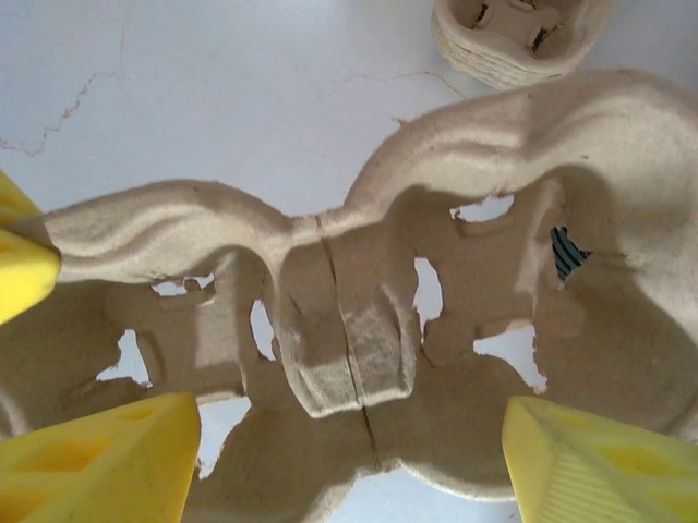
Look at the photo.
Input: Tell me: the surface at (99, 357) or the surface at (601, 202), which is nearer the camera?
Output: The surface at (601, 202) is closest.
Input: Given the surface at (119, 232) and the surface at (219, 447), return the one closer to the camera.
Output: the surface at (119, 232)
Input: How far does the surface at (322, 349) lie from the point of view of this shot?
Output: I'd estimate 0.109 m.
